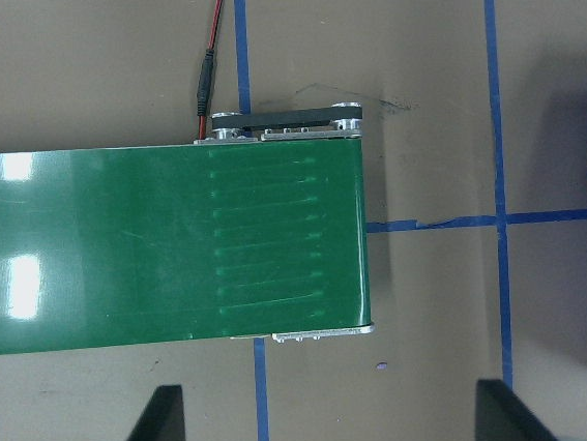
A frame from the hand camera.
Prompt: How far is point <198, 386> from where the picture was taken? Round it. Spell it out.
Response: Forty-four centimetres

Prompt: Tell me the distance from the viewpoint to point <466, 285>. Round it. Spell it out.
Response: Forty-six centimetres

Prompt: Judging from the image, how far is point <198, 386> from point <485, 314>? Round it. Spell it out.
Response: Twenty-eight centimetres

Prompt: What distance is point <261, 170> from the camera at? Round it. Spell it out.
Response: Thirty-seven centimetres

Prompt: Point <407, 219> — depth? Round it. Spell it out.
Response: Forty-five centimetres

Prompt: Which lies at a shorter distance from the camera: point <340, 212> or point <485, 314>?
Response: Point <340, 212>

